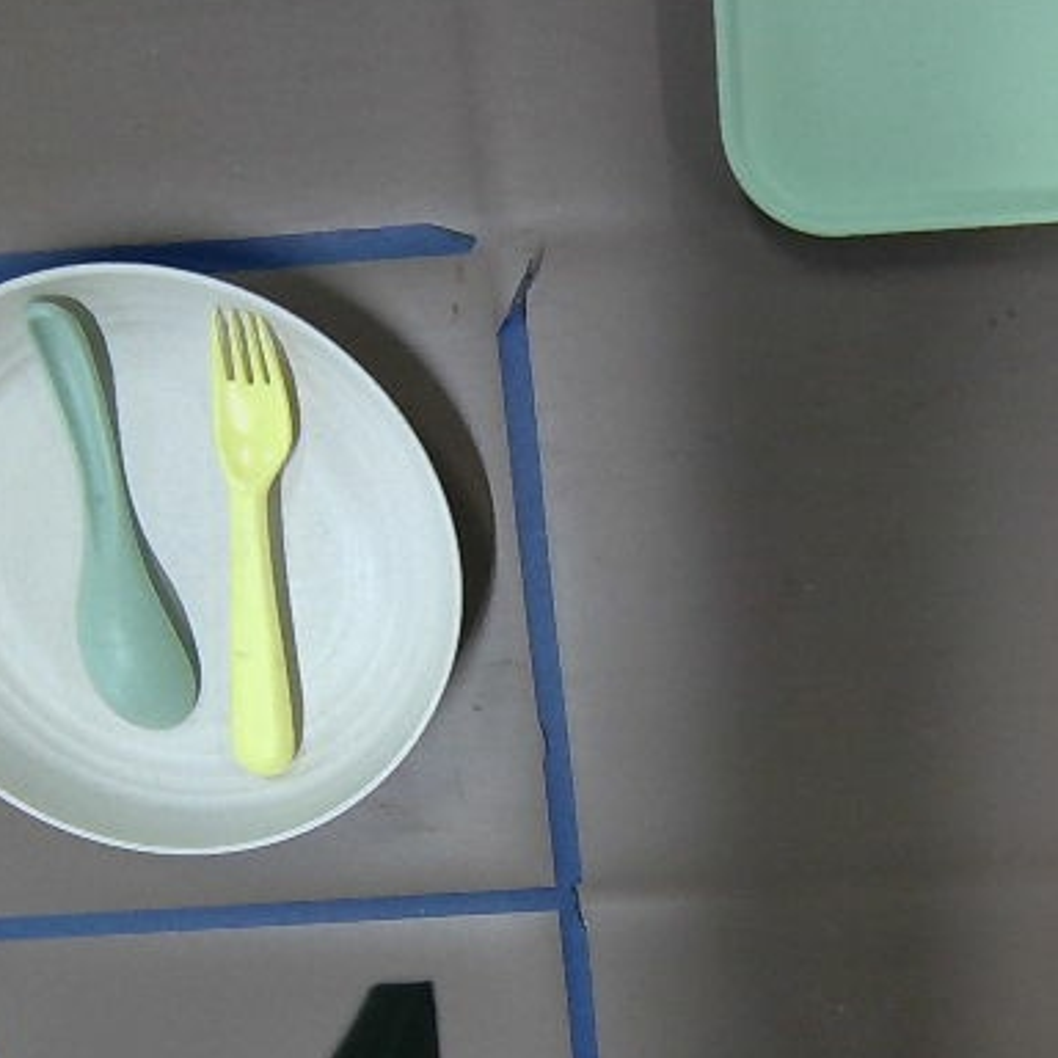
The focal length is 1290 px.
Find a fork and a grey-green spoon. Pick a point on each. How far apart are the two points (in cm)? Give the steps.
Fork: at (252, 381), depth ≈ 41.1 cm
Grey-green spoon: at (133, 643), depth ≈ 44.8 cm
Difference across the image ≈ 10.1 cm
Depth difference = 44.8 - 41.1 = 3.7 cm
Distance = √(difference across the image² + depth difference²) = √(10.1² + 3.7²) = 10.8 cm
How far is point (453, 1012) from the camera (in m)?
0.50
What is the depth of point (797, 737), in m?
0.47
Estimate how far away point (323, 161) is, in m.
0.40
